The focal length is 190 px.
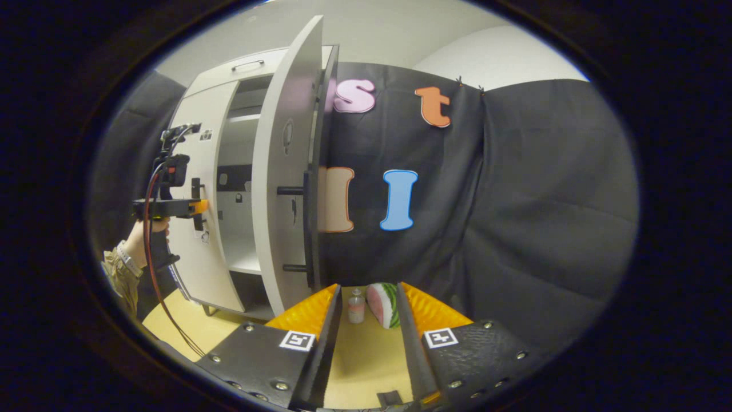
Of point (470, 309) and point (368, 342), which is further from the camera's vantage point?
point (470, 309)

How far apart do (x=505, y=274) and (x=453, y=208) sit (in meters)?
0.385

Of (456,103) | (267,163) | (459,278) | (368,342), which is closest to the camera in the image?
(267,163)

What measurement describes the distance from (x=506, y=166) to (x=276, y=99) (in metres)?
0.774

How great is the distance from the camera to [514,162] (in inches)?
20.51

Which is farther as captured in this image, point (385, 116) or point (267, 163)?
point (385, 116)

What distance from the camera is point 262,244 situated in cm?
13.2

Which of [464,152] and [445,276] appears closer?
[464,152]

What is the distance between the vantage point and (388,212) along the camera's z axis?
66.4 cm

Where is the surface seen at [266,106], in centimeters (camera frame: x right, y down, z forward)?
(-8.4, -9.9, 11.3)

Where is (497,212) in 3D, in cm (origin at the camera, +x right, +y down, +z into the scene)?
(51.4, 0.8, 59.3)

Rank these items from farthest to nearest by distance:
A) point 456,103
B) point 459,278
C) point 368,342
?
point 459,278, point 456,103, point 368,342

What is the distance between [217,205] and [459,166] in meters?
0.954

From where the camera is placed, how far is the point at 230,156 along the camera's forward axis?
49.5cm

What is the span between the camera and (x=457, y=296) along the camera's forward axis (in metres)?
0.747

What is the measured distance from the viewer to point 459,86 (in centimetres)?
57.0

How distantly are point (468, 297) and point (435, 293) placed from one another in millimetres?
187

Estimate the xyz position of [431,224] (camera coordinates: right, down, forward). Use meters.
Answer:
(0.256, 0.062, 0.693)

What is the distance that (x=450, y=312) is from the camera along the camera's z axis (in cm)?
8.8

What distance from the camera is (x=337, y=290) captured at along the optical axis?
130 mm

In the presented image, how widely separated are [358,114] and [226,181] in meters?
0.547

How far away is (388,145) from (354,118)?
161 millimetres

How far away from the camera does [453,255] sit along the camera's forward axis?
0.762 m
